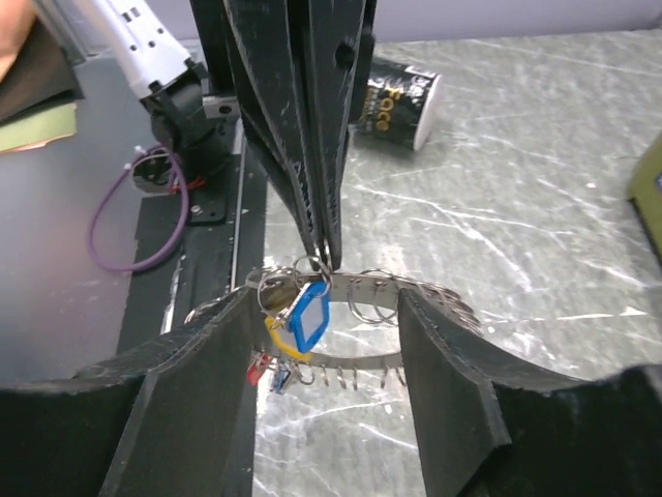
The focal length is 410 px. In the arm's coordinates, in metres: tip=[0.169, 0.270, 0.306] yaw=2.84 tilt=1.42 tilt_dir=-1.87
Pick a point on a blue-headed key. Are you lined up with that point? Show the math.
Blue-headed key: pixel (308, 319)
Going straight down, the gripper lands at: (341, 418)
Offset right in the picture: about -0.008 m
Offset up in the picture: about 0.001 m
Picture right, in the arm's axes = (cos(yaw), sin(yaw)) = (cos(2.84), sin(2.84)) = (-0.955, 0.297)
Picture up, in the arm's axes = (-sin(yaw), cos(yaw)) = (-0.297, -0.955)
Move = offset right * picture right + offset up * picture up = -0.008 * (-0.955, 0.297) + 0.001 * (-0.297, -0.955) = (0.007, -0.003) m
New position = tip + move = (0.169, 0.270) + (0.007, -0.003) = (0.176, 0.267) m
Length of the move = sqrt(0.007^2 + (-0.003)^2) = 0.008 m
Lined up (within 0.02 m)? 0.008 < 0.02, so yes
